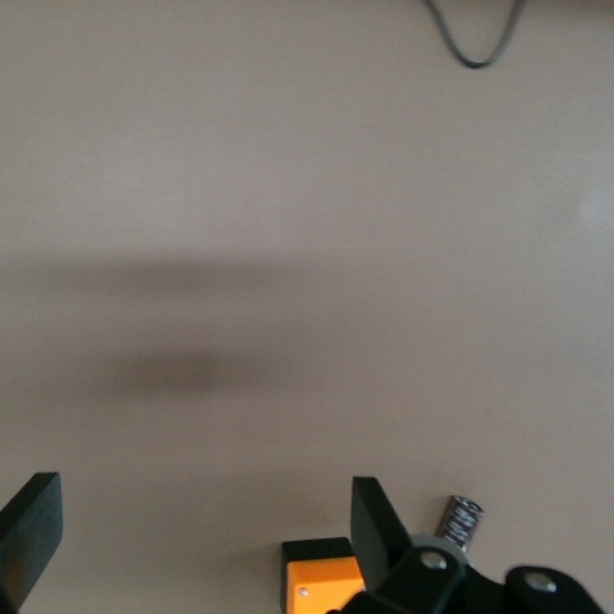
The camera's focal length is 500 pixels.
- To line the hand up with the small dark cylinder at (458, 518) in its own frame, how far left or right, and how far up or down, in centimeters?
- You'd move 23.3 centimeters to the right and 19.2 centimeters down.
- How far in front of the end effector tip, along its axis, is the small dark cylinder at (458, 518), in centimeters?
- 31.5 centimeters forward.
